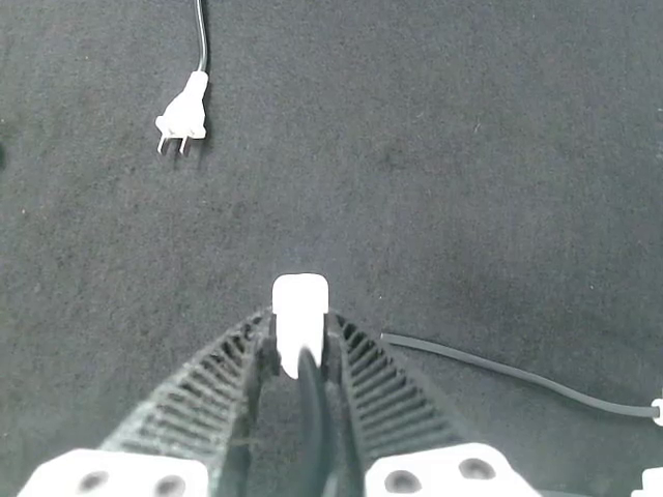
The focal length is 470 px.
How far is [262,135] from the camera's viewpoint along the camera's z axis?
24.1cm

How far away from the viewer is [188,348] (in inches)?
8.83

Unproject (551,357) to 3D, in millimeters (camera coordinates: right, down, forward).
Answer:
(107, 55, 224)

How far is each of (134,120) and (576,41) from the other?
23.4cm

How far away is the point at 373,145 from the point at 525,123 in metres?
0.079

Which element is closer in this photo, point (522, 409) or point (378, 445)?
point (378, 445)

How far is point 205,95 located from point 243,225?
0.071 m

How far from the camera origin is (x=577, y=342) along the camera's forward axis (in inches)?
8.88

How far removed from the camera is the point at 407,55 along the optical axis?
0.811 feet

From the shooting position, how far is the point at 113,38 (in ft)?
0.816

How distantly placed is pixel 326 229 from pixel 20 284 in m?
0.151

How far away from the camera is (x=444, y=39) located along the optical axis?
0.249m

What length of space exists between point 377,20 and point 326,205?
10.4 centimetres

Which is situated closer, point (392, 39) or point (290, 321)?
point (290, 321)

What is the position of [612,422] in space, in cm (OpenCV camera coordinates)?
(13.4, 8.5, 22.0)

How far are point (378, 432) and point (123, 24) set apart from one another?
25.2 cm

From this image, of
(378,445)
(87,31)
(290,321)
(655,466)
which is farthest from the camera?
(87,31)

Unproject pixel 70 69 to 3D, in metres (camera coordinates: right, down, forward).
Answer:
(-0.133, -0.089, 0.246)

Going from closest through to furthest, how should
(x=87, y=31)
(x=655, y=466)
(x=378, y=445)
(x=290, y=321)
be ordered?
1. (x=378, y=445)
2. (x=290, y=321)
3. (x=655, y=466)
4. (x=87, y=31)

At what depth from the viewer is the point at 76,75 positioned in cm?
24.6

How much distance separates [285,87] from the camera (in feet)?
0.802

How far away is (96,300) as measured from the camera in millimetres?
228

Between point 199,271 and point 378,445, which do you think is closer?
point 378,445
